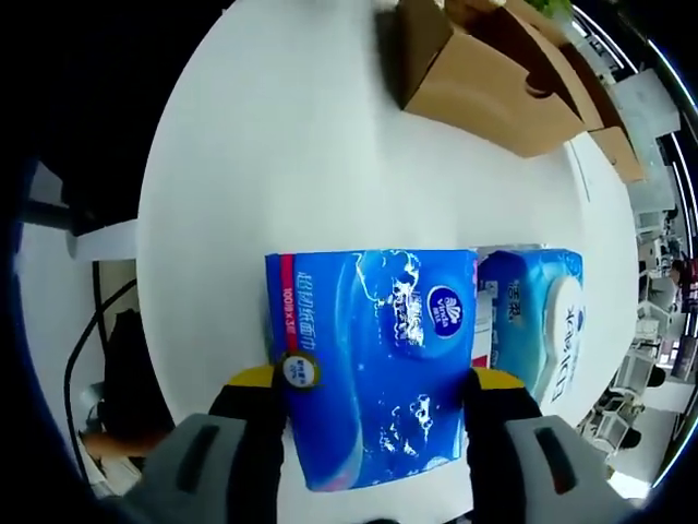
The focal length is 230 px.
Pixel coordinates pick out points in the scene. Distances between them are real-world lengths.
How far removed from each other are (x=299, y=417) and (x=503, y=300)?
0.14m

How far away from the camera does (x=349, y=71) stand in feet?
0.50

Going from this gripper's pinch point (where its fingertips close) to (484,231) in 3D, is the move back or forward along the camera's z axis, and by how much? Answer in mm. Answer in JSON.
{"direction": "forward", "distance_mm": 44}

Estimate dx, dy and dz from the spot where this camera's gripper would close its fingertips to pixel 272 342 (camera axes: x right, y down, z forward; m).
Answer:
(-0.072, -0.006, 0.006)

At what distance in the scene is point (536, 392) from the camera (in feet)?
0.35

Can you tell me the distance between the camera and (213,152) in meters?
0.13

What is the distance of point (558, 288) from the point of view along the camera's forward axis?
108mm

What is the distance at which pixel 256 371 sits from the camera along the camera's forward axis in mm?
90

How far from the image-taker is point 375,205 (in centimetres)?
15.2

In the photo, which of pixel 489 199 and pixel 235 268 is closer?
pixel 235 268

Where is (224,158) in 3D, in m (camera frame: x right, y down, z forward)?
(-0.103, -0.078, 0.130)

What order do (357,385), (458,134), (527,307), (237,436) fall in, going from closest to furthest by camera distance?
(237,436)
(357,385)
(527,307)
(458,134)

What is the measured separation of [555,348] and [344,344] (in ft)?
0.45

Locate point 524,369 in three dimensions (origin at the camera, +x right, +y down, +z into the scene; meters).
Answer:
(0.109, 0.071, 0.119)

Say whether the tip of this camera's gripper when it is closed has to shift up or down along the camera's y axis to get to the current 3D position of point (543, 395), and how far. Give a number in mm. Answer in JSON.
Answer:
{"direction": "down", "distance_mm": 34}

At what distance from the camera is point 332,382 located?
7.6cm

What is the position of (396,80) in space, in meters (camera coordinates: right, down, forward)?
(0.029, -0.174, 0.162)

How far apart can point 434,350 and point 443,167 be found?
145 mm

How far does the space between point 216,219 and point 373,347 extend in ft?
0.42

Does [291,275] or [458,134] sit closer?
[291,275]

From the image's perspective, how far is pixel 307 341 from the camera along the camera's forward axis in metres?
0.08

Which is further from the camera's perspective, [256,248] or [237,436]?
[256,248]

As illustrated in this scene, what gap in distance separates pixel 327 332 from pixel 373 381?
0.03 metres

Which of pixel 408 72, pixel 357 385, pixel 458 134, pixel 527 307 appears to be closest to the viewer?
pixel 357 385

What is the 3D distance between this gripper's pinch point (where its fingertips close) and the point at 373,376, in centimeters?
5.3

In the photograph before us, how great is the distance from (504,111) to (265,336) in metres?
0.25

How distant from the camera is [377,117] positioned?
156mm
